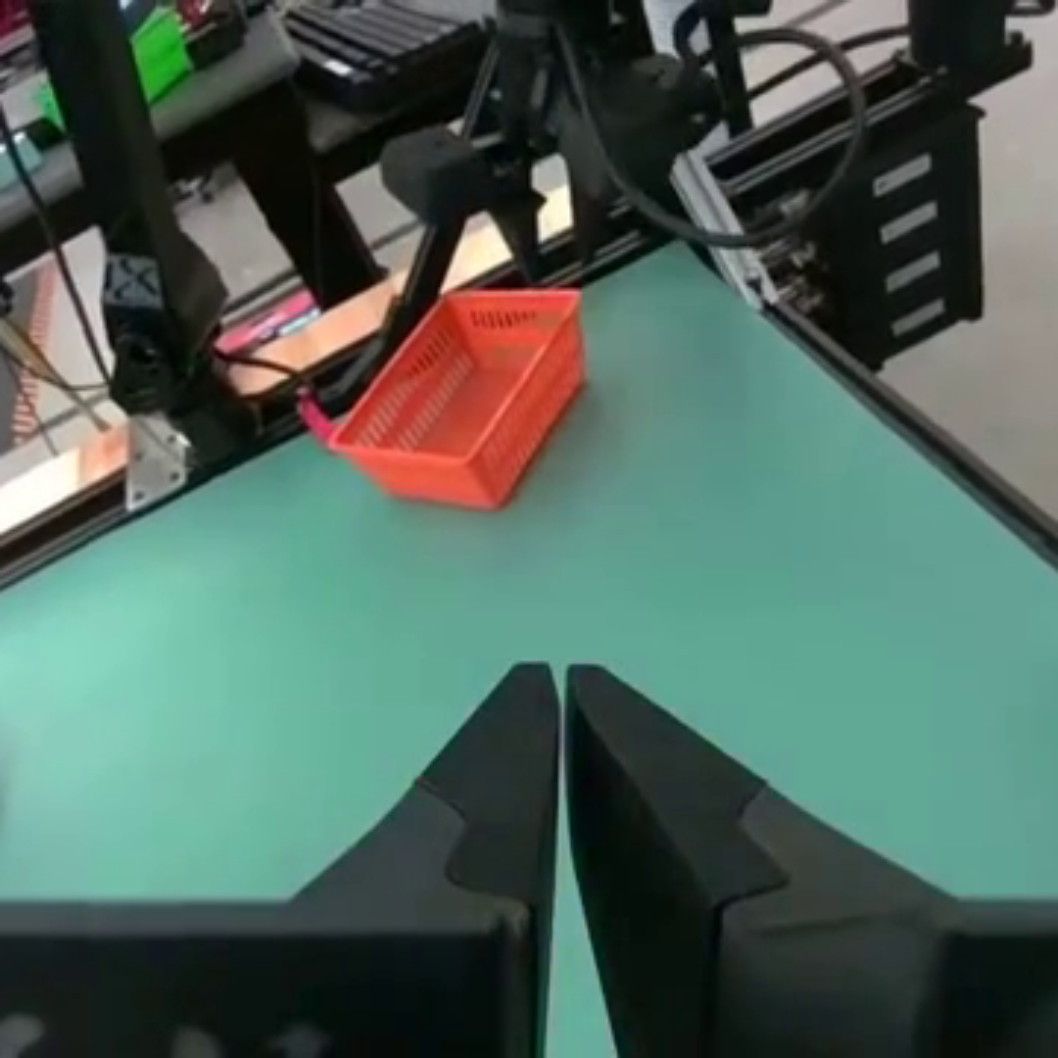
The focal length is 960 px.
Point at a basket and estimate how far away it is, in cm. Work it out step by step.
Pixel: (480, 368)
Edges: (397, 496), (552, 293)
Apparent size = √((552 - 397)² + (496 - 293)²) = 255 px
Physical size ≈ 16.1 cm
Depth = focal length × physical size / apparent size = 960 × 16.1 / 255 = 60.6 cm
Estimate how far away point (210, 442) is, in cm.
69.5
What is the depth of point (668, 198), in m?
0.65
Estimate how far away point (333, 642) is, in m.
0.55
